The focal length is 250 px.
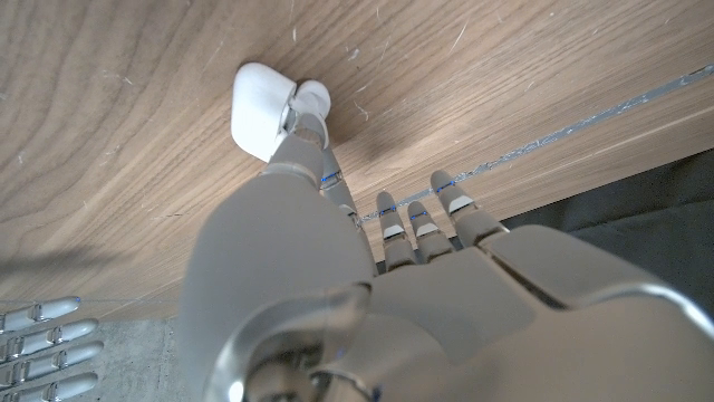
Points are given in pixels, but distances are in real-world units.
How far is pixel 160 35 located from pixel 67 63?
0.048m

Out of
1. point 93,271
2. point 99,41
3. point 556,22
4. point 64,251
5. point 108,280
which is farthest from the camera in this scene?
point 108,280

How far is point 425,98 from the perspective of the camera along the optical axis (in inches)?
7.21

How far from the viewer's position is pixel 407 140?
0.221 meters

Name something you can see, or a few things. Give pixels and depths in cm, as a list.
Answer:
- case [259,109]: 13.2 cm

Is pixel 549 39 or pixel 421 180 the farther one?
pixel 421 180

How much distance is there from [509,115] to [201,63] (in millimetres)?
234

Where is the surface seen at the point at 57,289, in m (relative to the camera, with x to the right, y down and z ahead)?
(-0.431, 0.110, 0.364)

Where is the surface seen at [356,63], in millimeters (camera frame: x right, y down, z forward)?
(3, -80, 149)

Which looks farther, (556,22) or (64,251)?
(64,251)

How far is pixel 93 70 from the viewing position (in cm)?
12.5

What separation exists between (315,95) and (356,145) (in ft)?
0.243

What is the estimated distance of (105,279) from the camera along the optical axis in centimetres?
36.6

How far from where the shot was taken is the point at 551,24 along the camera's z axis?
151 mm

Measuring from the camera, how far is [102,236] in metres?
0.260

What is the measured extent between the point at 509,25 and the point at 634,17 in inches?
3.46

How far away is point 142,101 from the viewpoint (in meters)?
0.143

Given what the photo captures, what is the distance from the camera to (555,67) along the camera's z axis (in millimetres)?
181
